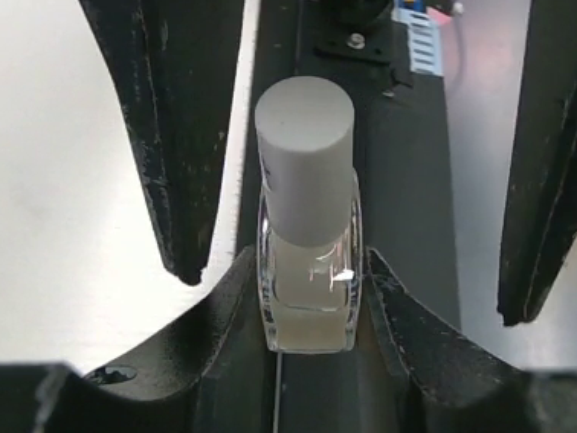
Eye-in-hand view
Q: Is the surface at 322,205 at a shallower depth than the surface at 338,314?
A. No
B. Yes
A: B
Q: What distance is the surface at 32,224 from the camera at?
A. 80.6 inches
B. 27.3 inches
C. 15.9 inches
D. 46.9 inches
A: C
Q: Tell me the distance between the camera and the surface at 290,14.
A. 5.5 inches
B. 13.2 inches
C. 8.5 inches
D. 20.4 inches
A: D
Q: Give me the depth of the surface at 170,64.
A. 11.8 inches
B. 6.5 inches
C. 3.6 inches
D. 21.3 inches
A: C
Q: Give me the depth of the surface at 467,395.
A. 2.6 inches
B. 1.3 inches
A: A
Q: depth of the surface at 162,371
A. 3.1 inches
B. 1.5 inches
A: A
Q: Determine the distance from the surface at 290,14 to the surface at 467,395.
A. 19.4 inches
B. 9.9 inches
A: A
